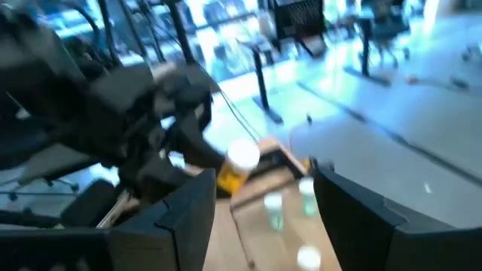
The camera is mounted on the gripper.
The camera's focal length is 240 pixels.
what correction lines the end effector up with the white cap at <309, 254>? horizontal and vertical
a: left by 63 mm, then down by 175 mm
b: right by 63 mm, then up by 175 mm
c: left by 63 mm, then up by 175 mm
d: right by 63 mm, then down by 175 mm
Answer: d: right by 63 mm, then down by 175 mm
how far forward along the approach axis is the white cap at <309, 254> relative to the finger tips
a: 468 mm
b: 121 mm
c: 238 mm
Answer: b: 121 mm
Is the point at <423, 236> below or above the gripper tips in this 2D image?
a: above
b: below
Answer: b: below
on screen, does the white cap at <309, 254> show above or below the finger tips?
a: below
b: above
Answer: a: below
